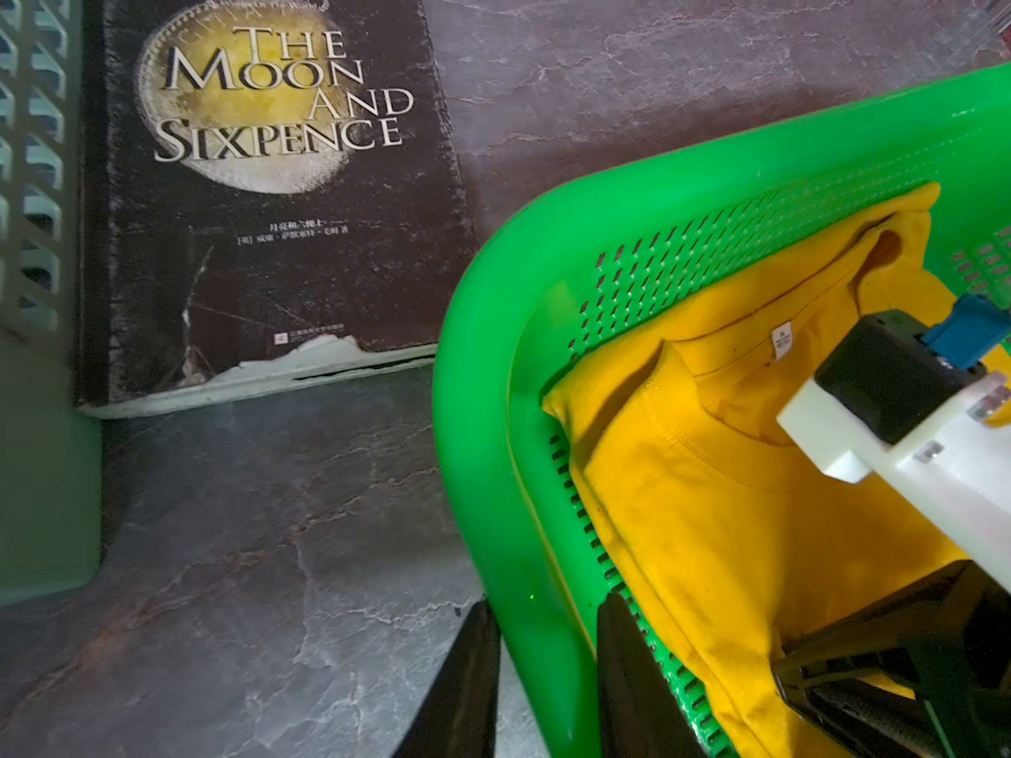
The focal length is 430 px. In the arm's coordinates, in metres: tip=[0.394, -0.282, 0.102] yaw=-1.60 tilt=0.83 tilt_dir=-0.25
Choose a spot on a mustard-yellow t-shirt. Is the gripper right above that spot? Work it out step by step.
Mustard-yellow t-shirt: at (721, 525)
Where the gripper would land: (548, 615)
Offset right in the picture ≈ 0.093 m
Offset up in the picture ≈ 0.019 m
Picture right, in the arm's axes = (cos(yaw), sin(yaw)) = (cos(-1.60), sin(-1.60)) = (-0.029, -1.000)
Picture up, in the arm's axes = (-sin(yaw), cos(yaw)) = (1.000, -0.029)
Move = offset right × picture right + offset up × picture up = 0.093 × (-0.029, -1.000) + 0.019 × (1.000, -0.029) = (0.016, -0.094) m
Target = tip + move = (0.394, -0.282) + (0.016, -0.094) = (0.410, -0.376) m
Length of the move = √(0.016² + (-0.094)²) = 0.095 m
Lined up (within 0.02 m)? 0.095 ≥ 0.02, so no
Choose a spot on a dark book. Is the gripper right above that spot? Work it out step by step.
Dark book: at (275, 197)
Where the gripper would land: (548, 615)
Offset right in the picture ≈ -0.105 m
Offset up in the picture ≈ 0.147 m
Picture right, in the arm's axes = (cos(yaw), sin(yaw)) = (cos(-1.60), sin(-1.60)) = (-0.029, -1.000)
Picture up, in the arm's axes = (-sin(yaw), cos(yaw)) = (1.000, -0.029)
Move = offset right × picture right + offset up × picture up = -0.105 × (-0.029, -1.000) + 0.147 × (1.000, -0.029) = (0.150, 0.101) m
Target = tip + move = (0.394, -0.282) + (0.150, 0.101) = (0.544, -0.181) m
Length of the move = √(0.150² + 0.101²) = 0.181 m
Lined up (within 0.02 m)? 0.181 ≥ 0.02, so no
